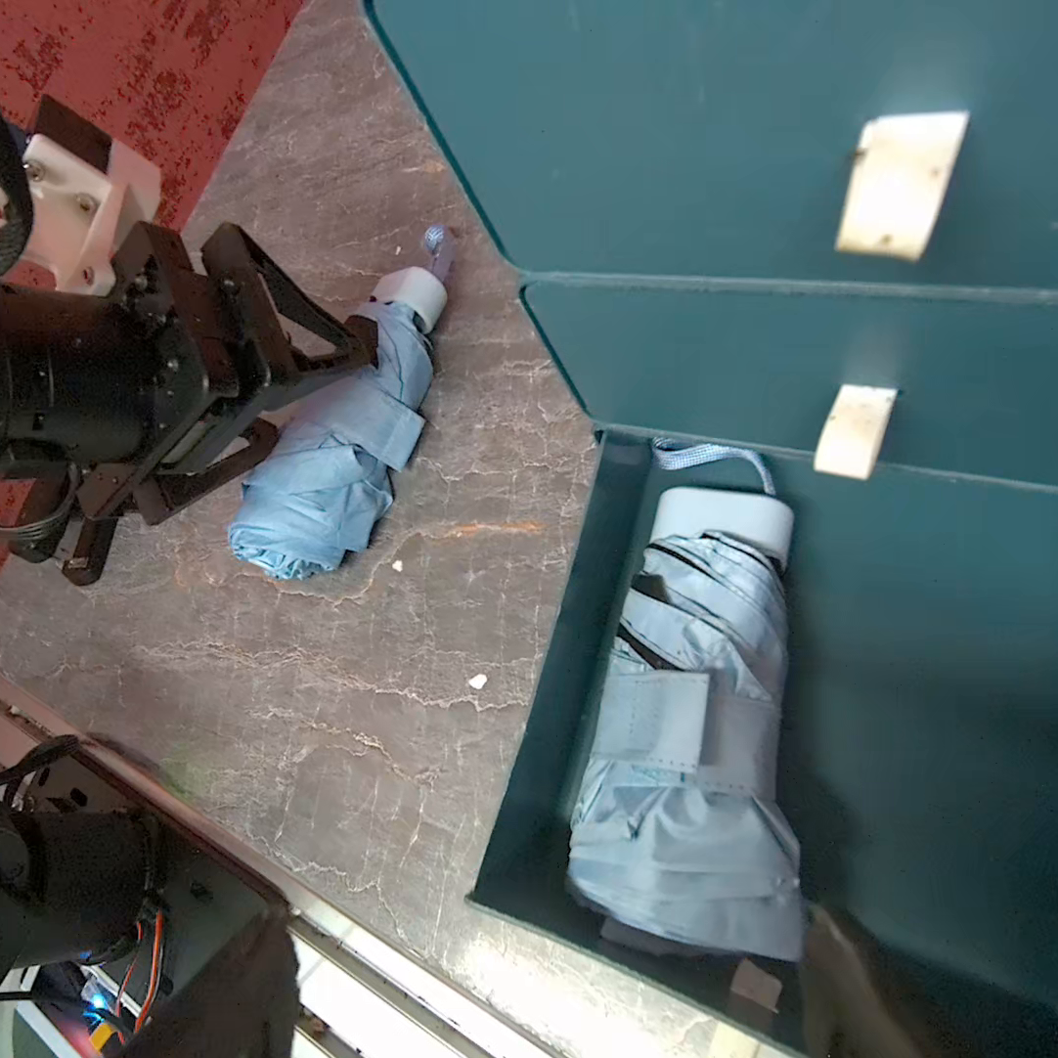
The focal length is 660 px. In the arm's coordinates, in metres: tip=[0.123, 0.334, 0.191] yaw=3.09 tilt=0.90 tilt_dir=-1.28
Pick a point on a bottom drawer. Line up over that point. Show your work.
Bottom drawer: pixel (1033, 710)
Where the gripper would land: (701, 896)
Error right in the image ≈ 0.110 m
Error up in the image ≈ 0.057 m
Image right, in the arm's axes = (cos(yaw), sin(yaw)) = (cos(3.09), sin(3.09)) = (-0.999, 0.052)
Image up, in the arm's axes = (-sin(yaw), cos(yaw)) = (-0.052, -0.999)
Move = error right * image right + error up * image up = 0.110 * (-0.999, 0.052) + 0.057 * (-0.052, -0.999) = (-0.113, -0.051) m
Goal = tip + move = (0.123, 0.334) + (-0.113, -0.051) = (0.010, 0.283) m
Distance to move = sqrt((-0.113)^2 + (-0.051)^2) = 0.124 m
Lined up before the move (within 0.02 m)? 0.124 >= 0.02, so no
